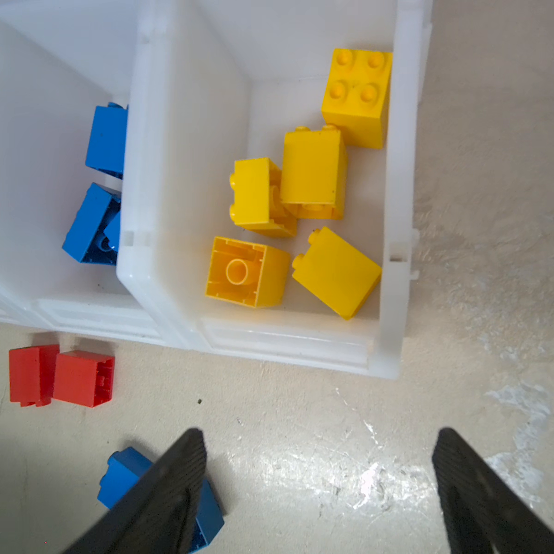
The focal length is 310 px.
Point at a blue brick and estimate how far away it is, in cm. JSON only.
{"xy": [86, 245], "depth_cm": 20.7}
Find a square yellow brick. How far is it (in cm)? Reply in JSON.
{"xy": [357, 89], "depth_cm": 15.9}
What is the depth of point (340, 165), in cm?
17.4
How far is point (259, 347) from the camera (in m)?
0.17
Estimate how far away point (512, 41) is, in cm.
18.1
